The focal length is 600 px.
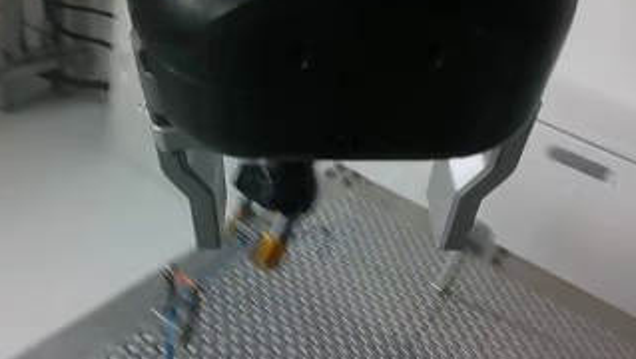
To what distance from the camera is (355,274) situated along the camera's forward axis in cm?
73.8

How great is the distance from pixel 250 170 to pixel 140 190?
4.973 ft

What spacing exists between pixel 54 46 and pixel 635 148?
1939 mm

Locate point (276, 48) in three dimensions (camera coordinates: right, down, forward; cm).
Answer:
(-0.5, -1.7, 7.9)

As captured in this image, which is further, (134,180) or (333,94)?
(134,180)

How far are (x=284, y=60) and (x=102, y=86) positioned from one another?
91.87 inches

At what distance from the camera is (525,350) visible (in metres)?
0.699

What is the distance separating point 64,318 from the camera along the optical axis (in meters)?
1.432

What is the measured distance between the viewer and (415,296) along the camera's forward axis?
0.730m

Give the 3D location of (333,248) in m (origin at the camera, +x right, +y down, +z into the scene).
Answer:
(0.020, 0.088, 0.770)

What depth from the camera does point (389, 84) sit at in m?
0.085

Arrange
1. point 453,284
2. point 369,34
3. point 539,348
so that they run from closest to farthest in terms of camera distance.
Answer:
point 369,34 → point 539,348 → point 453,284

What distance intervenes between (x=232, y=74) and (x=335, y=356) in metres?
0.571

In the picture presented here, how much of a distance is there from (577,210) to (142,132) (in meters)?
1.325

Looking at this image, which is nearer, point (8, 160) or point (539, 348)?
point (539, 348)

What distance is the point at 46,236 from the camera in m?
1.647

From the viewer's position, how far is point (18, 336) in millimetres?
1359

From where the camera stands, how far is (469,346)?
0.682 meters

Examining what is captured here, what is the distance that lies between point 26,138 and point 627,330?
6.171 feet

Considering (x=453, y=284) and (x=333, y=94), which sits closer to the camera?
(x=333, y=94)

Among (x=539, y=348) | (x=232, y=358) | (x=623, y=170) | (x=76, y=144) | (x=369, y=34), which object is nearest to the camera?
(x=369, y=34)

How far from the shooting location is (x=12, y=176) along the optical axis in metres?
1.828

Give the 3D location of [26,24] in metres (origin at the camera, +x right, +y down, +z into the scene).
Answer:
(-1.047, -0.556, 2.150)
